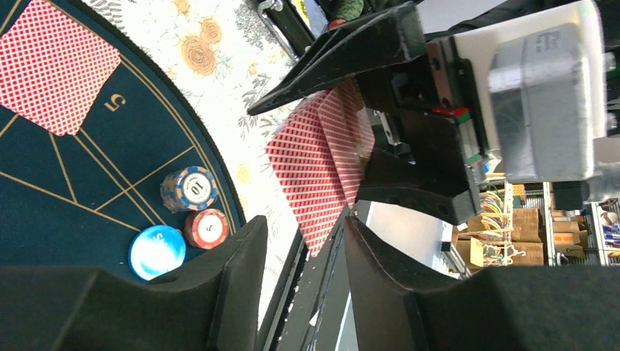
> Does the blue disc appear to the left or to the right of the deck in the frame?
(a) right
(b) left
b
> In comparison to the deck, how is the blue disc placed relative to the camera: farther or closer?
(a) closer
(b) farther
b
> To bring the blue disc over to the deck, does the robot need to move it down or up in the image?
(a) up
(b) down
a
